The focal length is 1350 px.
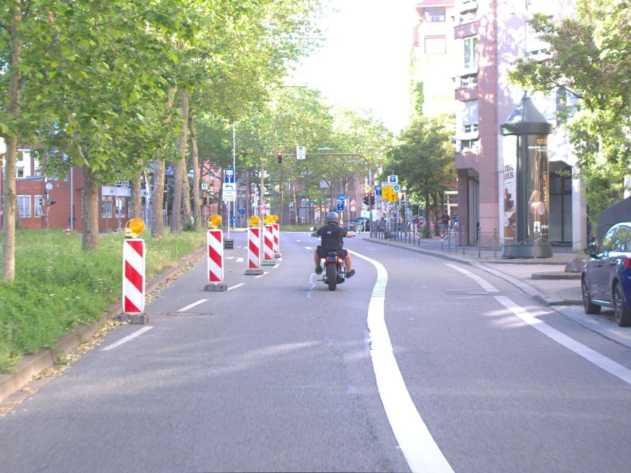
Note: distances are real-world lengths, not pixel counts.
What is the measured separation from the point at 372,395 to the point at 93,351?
4.53 meters

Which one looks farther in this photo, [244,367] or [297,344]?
[297,344]

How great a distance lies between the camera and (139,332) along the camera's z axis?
1729cm

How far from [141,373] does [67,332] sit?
78.4 inches

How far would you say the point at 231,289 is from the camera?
2664cm

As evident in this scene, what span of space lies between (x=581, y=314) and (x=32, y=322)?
33.9 feet

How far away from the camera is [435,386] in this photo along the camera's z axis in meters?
12.2

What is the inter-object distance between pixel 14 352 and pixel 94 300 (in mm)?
4891

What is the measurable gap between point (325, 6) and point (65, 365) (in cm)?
4023

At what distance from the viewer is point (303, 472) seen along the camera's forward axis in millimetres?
8038

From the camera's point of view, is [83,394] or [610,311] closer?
[83,394]

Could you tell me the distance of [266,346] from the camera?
15638 millimetres

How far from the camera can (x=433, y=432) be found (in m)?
9.51

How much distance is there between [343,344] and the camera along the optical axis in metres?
16.0

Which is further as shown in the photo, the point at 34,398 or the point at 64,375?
the point at 64,375

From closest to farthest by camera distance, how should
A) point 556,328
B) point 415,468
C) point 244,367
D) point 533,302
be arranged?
point 415,468
point 244,367
point 556,328
point 533,302

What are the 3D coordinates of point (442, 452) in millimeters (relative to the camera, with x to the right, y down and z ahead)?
(816, 1385, 8727)

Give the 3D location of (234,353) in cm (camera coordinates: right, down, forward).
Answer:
(-89, 128, 1478)

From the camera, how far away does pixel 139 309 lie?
61.9 ft

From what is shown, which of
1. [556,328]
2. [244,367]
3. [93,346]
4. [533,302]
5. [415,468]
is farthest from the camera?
[533,302]

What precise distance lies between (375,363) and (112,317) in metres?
4.81

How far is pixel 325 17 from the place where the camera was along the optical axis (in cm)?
5239

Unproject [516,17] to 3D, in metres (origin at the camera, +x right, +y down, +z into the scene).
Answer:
(8.14, -8.79, 54.79)
